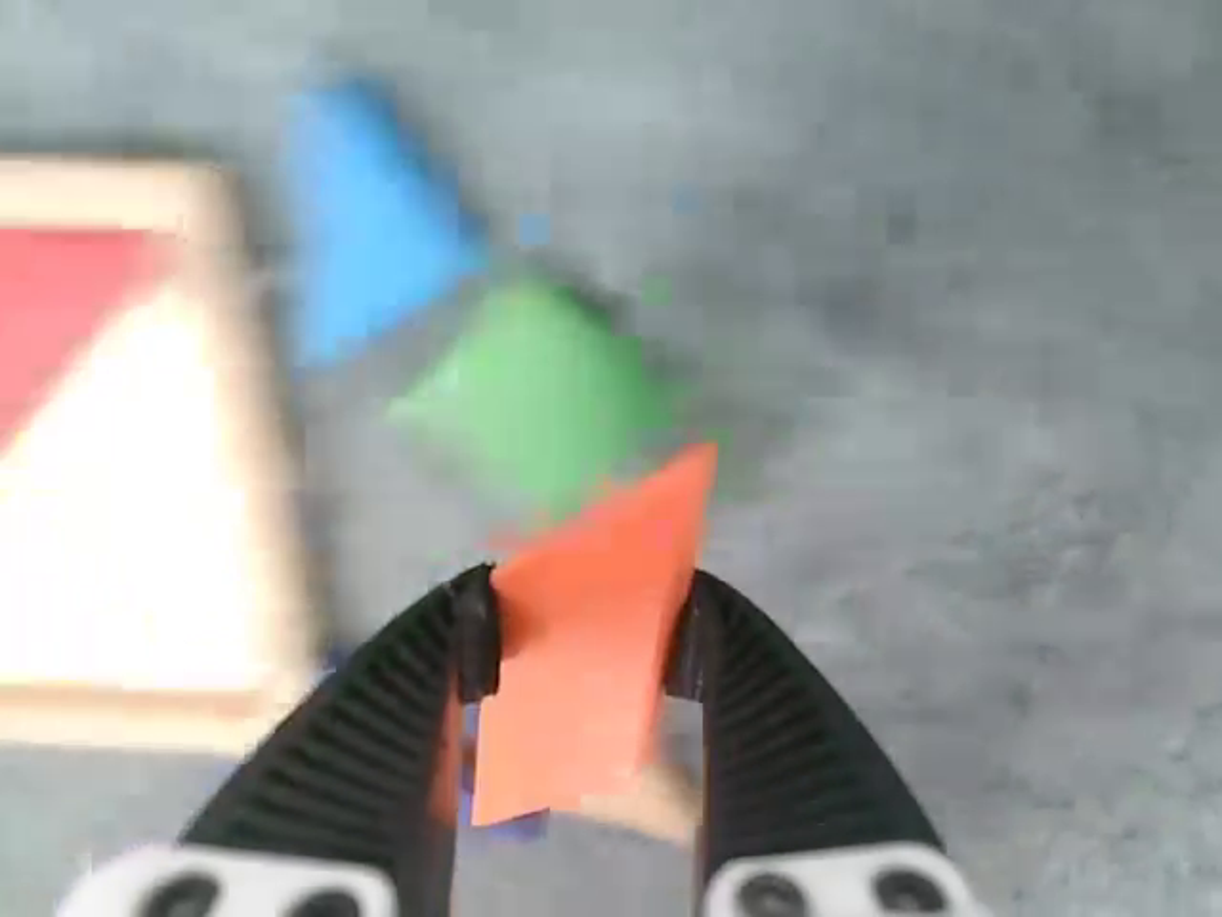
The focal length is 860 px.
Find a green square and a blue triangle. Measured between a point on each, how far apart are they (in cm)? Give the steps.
Green square: at (533, 394), depth ≈ 15.7 cm
Blue triangle: at (373, 220), depth ≈ 14.2 cm
Offset in the image plane ≈ 3.7 cm
Depth offset = 15.7 - 14.2 = 1.5 cm
Total distance = √(offset in the image plane² + depth offset²) = √(3.7² + 1.5²) = 4.0 cm
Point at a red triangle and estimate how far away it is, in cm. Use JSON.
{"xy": [58, 304], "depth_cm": 15.0}
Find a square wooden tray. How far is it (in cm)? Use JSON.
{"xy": [260, 514], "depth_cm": 16.8}
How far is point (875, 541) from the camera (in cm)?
16.9
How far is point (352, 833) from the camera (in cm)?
7.8
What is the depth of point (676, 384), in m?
0.16
